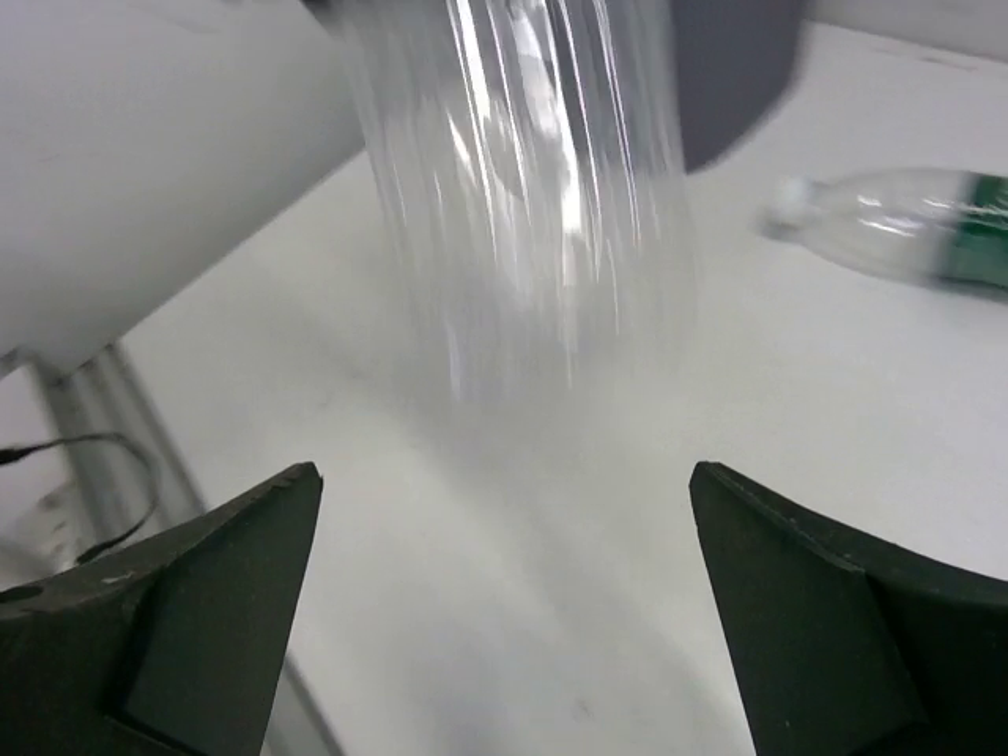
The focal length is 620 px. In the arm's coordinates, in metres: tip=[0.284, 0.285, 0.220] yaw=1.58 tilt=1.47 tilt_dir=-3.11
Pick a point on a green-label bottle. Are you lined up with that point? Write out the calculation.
Green-label bottle: pixel (922, 219)
Spot straight below the gripper: (628, 670)
Offset right in the picture ≈ 0.224 m
Offset up in the picture ≈ 0.247 m
Picture right, in the arm's axes = (cos(yaw), sin(yaw)) = (cos(1.58), sin(1.58)) = (-0.009, 1.000)
Picture up, in the arm's axes = (-sin(yaw), cos(yaw)) = (-1.000, -0.009)
Move = offset right × picture right + offset up × picture up = 0.224 × (-0.009, 1.000) + 0.247 × (-1.000, -0.009) = (-0.249, 0.222) m
Goal = tip + move = (0.284, 0.285) + (-0.249, 0.222) = (0.035, 0.507) m
Length of the move = √((-0.249)² + 0.222²) = 0.334 m
Lined up (within 0.02 m)? 0.334 ≥ 0.02, so no
